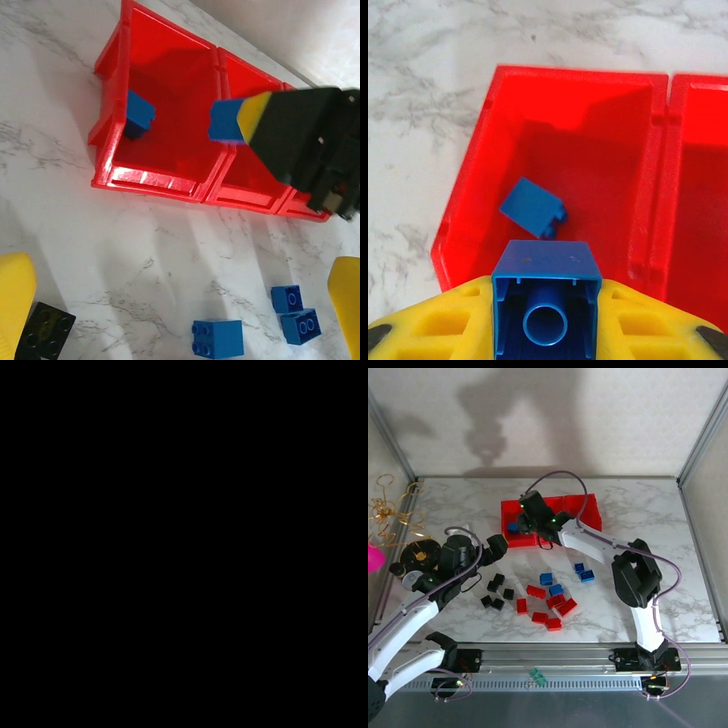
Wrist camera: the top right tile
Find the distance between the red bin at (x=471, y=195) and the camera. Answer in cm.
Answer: approx. 19.2 cm
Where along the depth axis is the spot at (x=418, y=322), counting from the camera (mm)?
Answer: approx. 65 mm
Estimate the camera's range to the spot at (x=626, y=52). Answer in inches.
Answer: approx. 11.6 in
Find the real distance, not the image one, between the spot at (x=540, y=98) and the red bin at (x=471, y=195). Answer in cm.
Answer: approx. 9.0 cm
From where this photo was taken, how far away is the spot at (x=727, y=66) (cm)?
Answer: approx. 26.6 cm
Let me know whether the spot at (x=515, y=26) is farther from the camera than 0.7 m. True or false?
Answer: false
